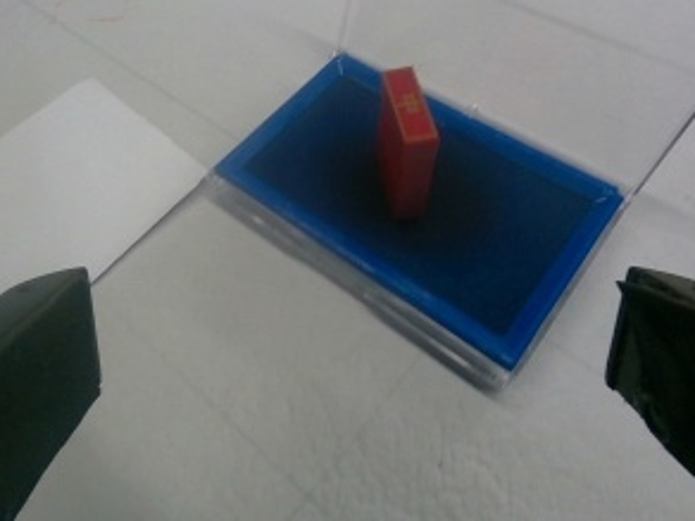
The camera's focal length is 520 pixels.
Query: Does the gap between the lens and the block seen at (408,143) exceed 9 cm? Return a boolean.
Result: True
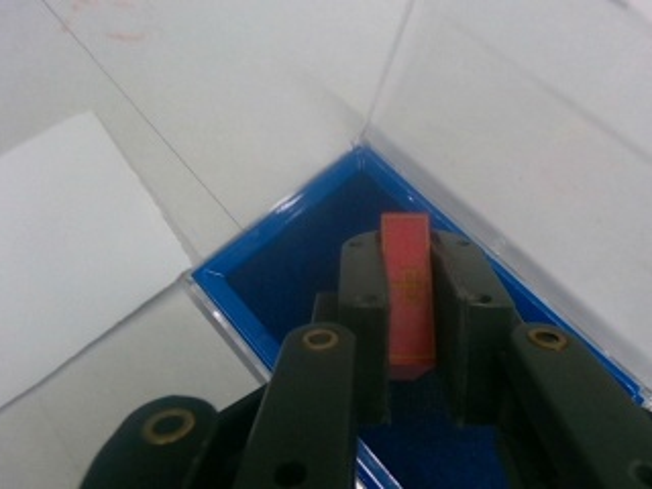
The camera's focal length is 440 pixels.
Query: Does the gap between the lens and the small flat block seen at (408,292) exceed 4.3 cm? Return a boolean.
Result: True
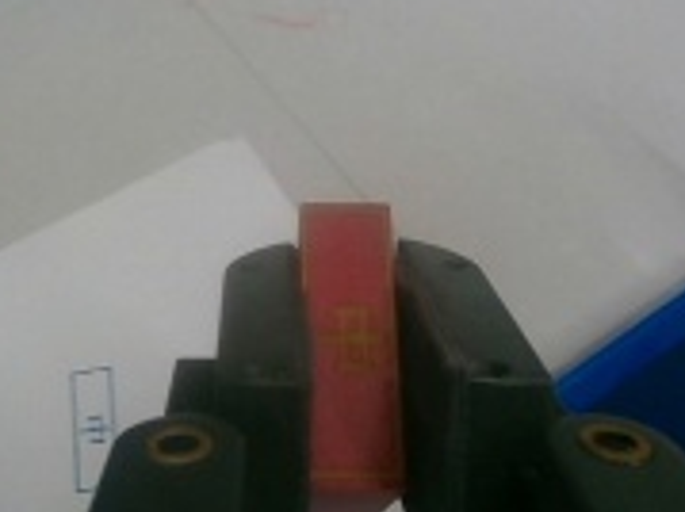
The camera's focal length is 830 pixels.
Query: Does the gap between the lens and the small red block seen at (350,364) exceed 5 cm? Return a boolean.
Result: True
